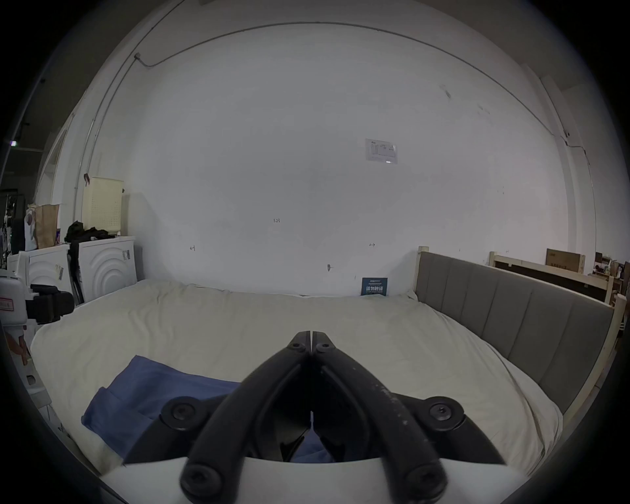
[request] In this picture, how far from the camera is the point at (360, 197)? (Unit: centimeters) Digits only.
[reply] 112.5
[request] How far does the point at (261, 113) lie from the point of view of this shot? (Unit: centimeters) Digits only.
[reply] 105.4
[request] Would the point at (413, 363) be more than 30 centimeters from the camera in this shot?
[reply] Yes.
[request] For this image, determine the depth of the point at (280, 187). (Unit: centimeters) Digits only.
[reply] 112.1
[request] How far back from the lens is the point at (288, 240)? (Unit: centimeters) Digits only.
[reply] 115.7
[request] i need the depth for the point at (223, 147)
(Unit: centimeters) Digits only.
[reply] 108.4
